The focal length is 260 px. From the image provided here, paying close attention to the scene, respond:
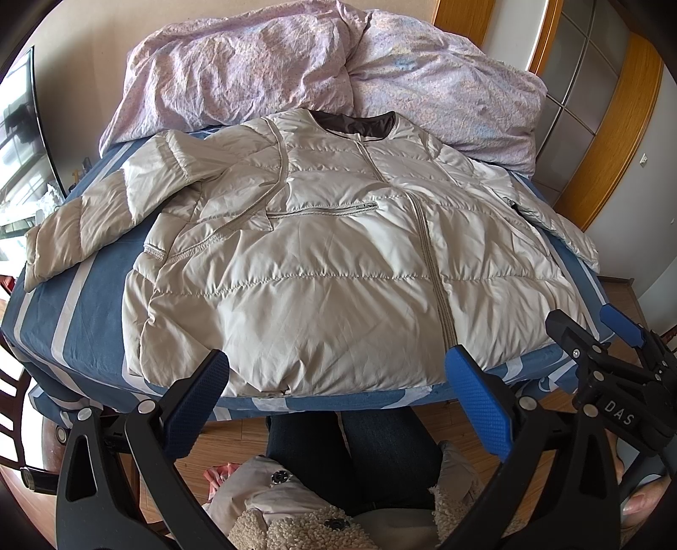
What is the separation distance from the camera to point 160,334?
6.46 inches

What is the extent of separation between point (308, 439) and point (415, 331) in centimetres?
30.1

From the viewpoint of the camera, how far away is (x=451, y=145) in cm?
54.6

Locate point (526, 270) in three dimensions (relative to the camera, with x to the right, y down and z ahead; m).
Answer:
(0.249, -0.007, 0.277)

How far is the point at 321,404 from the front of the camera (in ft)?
0.66

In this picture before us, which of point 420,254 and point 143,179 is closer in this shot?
point 420,254

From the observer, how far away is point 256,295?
19.3 cm

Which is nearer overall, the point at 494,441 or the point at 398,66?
the point at 494,441

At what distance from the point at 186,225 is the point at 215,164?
101 mm

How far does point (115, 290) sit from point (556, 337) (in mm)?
399

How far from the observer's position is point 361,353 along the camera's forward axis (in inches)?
6.78

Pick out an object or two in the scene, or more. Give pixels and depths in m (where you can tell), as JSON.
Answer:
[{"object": "bed", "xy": [85, 296]}, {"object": "pale quilted jacket", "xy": [321, 270], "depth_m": 0.212}]

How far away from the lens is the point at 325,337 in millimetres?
170

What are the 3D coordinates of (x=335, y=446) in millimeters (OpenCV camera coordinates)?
(-4, 286, 366)

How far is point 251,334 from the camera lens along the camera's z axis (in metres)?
0.17

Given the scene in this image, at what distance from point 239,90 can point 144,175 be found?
0.28 metres

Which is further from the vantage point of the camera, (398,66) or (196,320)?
(398,66)

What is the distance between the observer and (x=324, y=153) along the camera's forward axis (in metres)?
0.40
